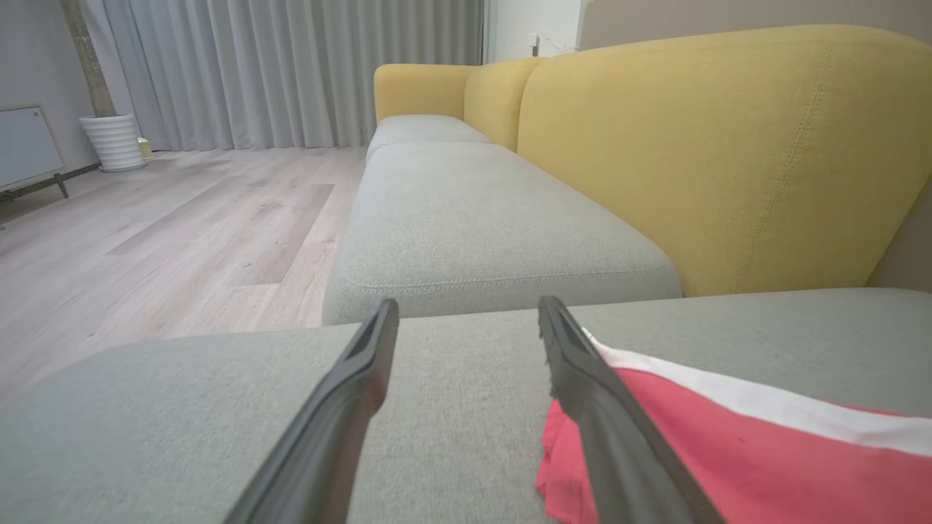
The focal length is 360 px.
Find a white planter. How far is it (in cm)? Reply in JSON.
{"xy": [113, 141], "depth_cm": 236.4}
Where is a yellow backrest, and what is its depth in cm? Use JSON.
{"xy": [727, 161], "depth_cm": 51.8}
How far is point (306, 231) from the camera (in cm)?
150.7
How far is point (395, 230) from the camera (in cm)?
58.3
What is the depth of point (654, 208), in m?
0.68
